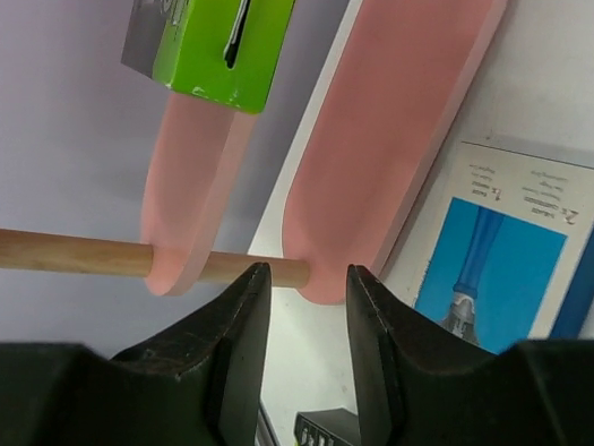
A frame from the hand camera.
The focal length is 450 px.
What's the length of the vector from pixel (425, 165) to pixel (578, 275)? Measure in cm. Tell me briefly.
Somewhere around 15.5 centimeters.
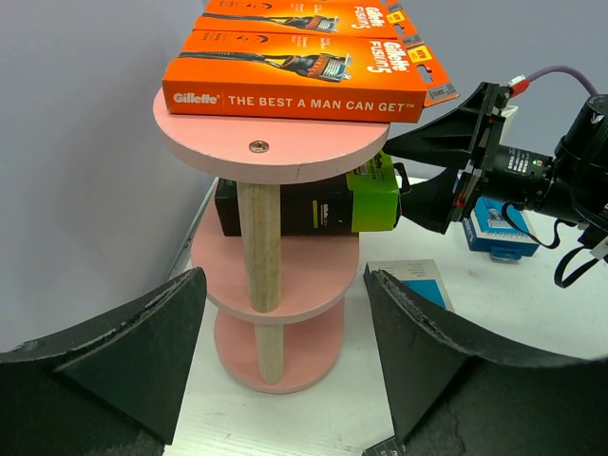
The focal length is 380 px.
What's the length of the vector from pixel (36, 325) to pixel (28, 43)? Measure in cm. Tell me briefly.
Somewhere around 25.7 centimeters.
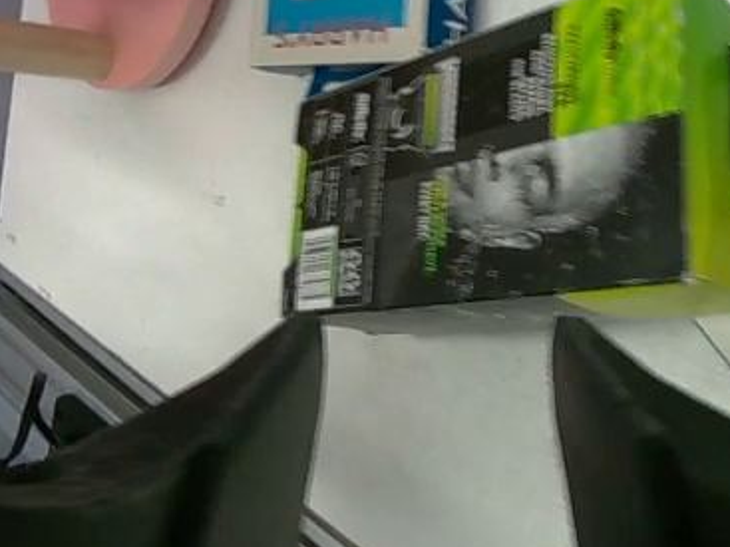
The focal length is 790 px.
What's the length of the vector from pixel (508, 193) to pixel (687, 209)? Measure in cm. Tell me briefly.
Somewhere around 6.2 centimeters.
